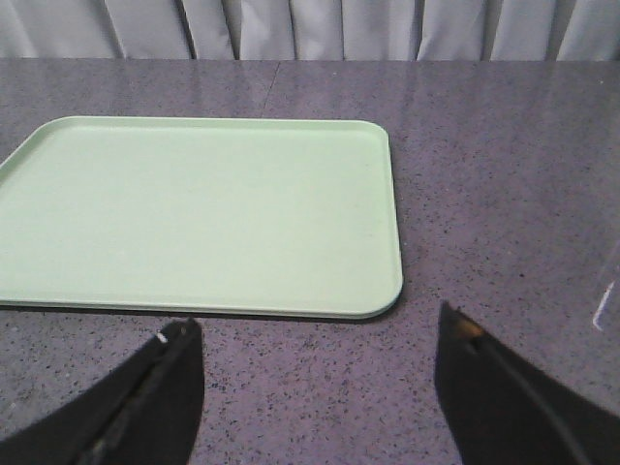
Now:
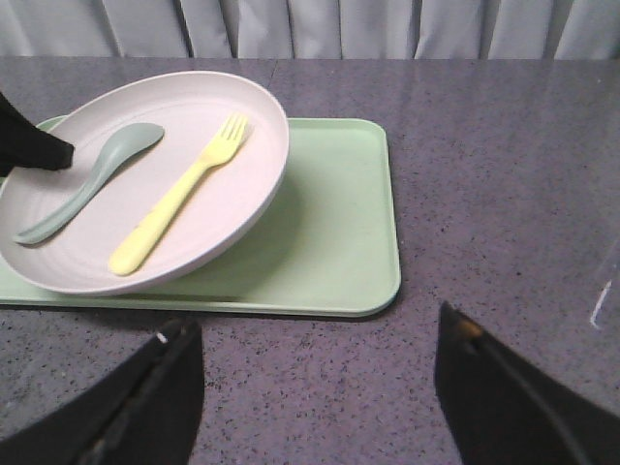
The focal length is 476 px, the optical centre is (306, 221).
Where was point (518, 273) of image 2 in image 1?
[521, 275]
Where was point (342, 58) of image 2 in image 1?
[344, 60]
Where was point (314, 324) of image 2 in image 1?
[317, 325]
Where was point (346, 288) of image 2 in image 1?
[349, 289]
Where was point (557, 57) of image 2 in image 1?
[559, 59]
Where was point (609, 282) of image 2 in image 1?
[612, 283]
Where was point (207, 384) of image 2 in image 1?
[211, 385]
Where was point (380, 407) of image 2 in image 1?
[383, 408]
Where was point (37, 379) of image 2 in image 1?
[41, 380]
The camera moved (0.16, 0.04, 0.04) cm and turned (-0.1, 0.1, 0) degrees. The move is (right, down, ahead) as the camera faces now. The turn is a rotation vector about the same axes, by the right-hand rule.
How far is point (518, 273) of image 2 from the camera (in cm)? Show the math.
Same point in image 1: (521, 275)
Lens distortion: small
Corrected for the turn = (521, 275) rotated by (0.1, -0.1, 0) degrees = (520, 274)
Disparity in x = 520 - 518 = 2 px, too small to triangulate
Depth by eye ≈ 35.3 cm
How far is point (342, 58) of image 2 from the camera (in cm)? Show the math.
Same point in image 1: (344, 60)
Lens distortion: small
Corrected for the turn = (344, 60) rotated by (0.1, -0.1, 0) degrees = (343, 59)
Disparity in x = 343 - 342 = 1 px, too small to triangulate
Depth by eye ≈ 67.8 cm
